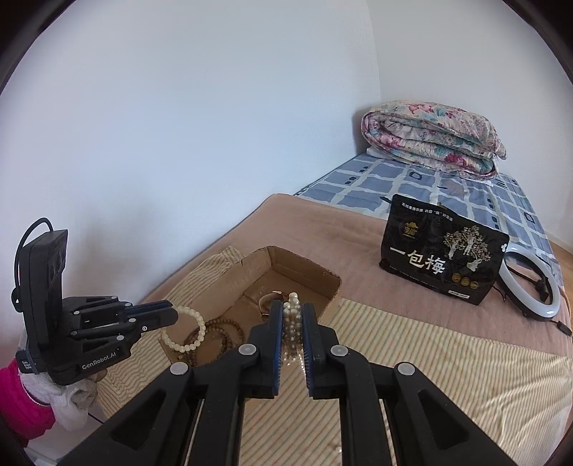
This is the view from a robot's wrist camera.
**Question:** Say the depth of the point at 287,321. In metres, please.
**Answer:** Approximately 0.112 metres.

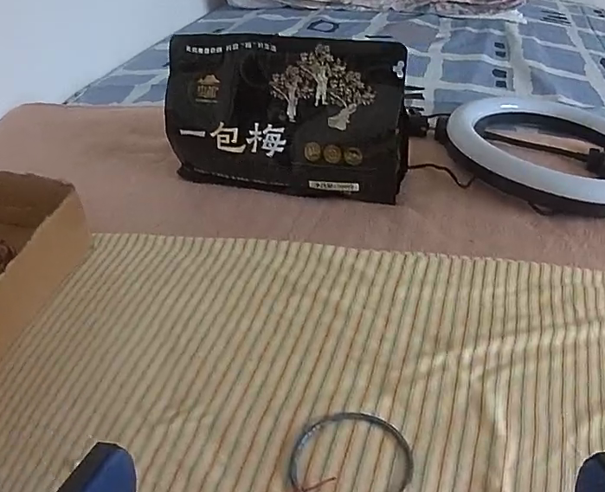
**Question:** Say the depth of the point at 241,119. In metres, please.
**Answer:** Approximately 0.496 metres.

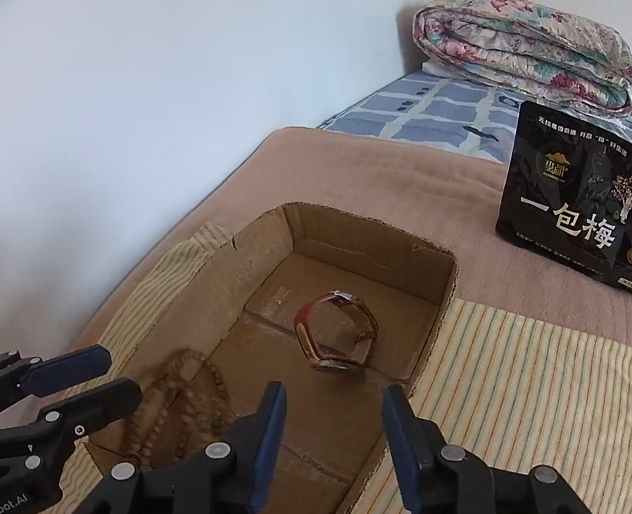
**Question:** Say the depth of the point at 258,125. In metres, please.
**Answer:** Approximately 0.513 metres.

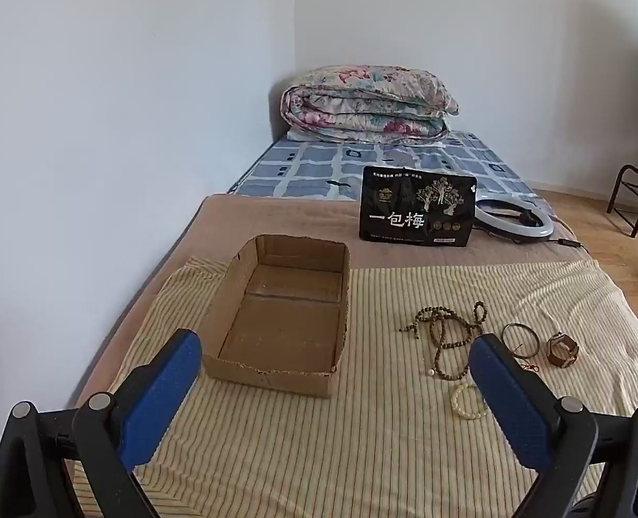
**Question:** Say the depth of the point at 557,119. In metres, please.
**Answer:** Approximately 1.455 metres.

